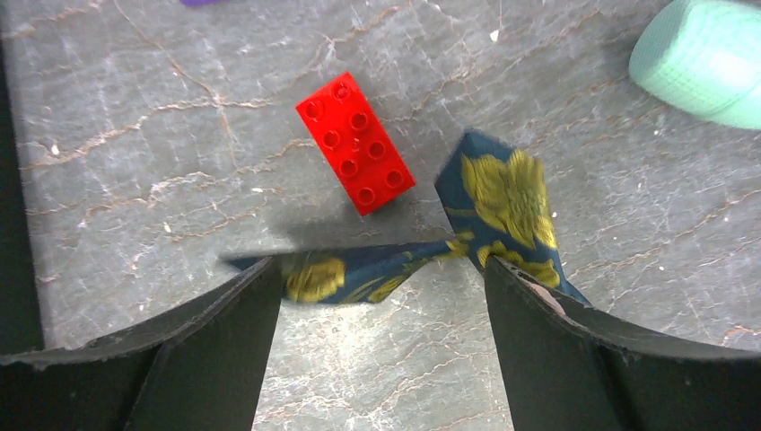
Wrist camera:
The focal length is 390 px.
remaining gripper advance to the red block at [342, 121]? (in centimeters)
7.4 centimeters

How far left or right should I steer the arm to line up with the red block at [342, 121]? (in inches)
0.7 inches to the left

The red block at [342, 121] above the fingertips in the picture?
yes

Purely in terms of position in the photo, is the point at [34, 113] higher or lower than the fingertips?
higher

